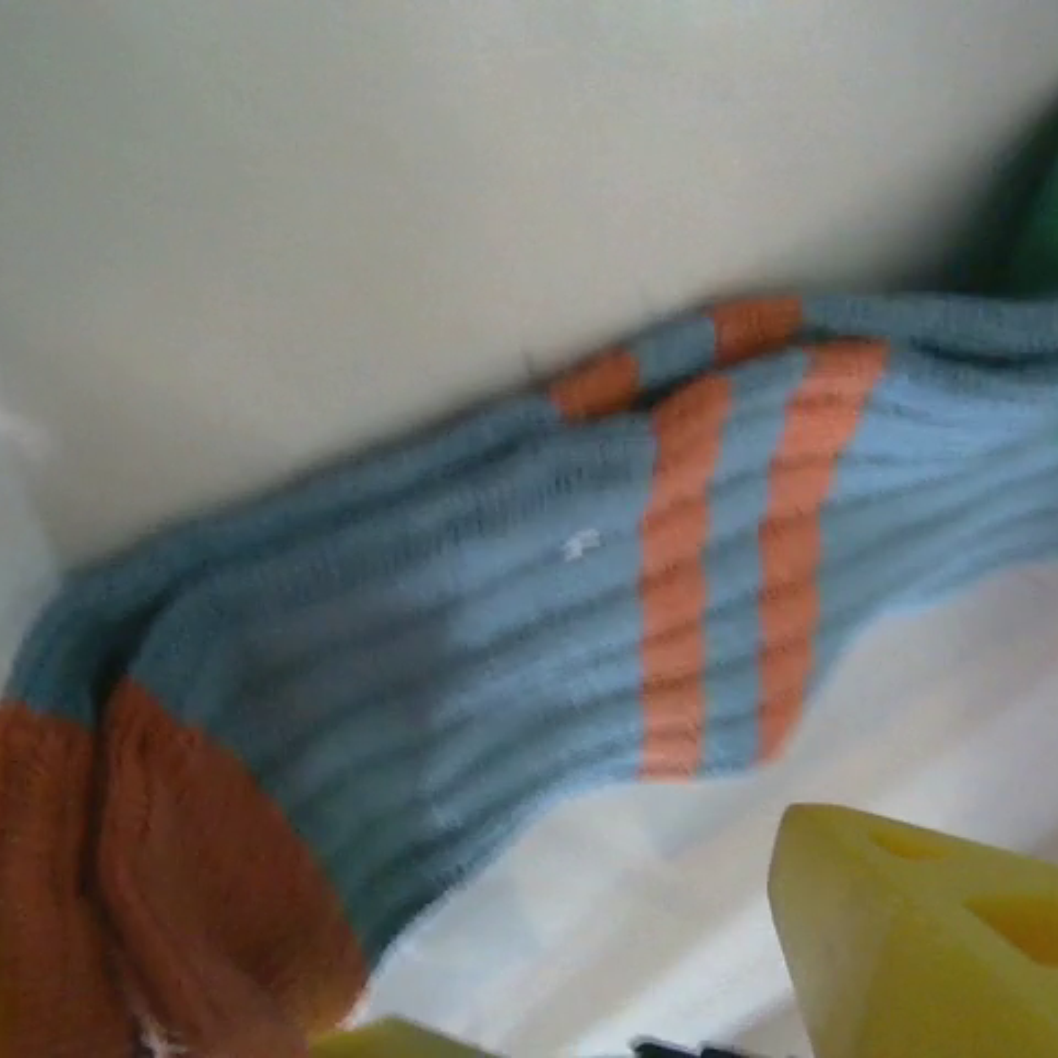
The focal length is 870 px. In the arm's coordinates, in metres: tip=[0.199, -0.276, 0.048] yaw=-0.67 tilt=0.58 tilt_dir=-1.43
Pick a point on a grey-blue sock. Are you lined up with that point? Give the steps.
Grey-blue sock: pixel (545, 618)
Spot straight below the gripper: (354, 698)
Error right in the image ≈ 0.028 m
Error up in the image ≈ -0.001 m
Image right, in the arm's axes = (cos(yaw), sin(yaw)) = (cos(-0.67), sin(-0.67)) = (0.784, -0.621)
Image up, in the arm's axes = (-sin(yaw), cos(yaw)) = (0.621, 0.784)
Move = error right * image right + error up * image up = 0.028 * (0.784, -0.621) + (-0.001) * (0.621, 0.784) = (0.021, -0.018) m
Target = tip + move = (0.199, -0.276) + (0.021, -0.018) = (0.220, -0.294) m
Distance to move = sqrt(0.021^2 + (-0.018)^2) = 0.028 m
Lined up (within 0.02 m)? 0.028 >= 0.02, so no
